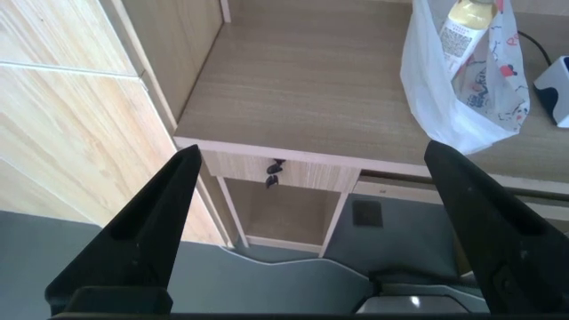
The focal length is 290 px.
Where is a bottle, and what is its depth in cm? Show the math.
Position in the image: (463, 34)
Opposite edges: (445, 22), (478, 43)
Apparent size = sqrt((478 - 445)^2 + (43 - 22)^2) = 39 px
Actual size: about 6.2 cm
Depth = focal length * actual size / apparent size = 290 * 6.2 / 39 = 46.1 cm
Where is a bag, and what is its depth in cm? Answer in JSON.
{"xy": [468, 111], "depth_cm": 39.2}
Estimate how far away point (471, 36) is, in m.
0.46
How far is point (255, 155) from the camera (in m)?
0.48
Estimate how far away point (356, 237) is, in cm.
113.4
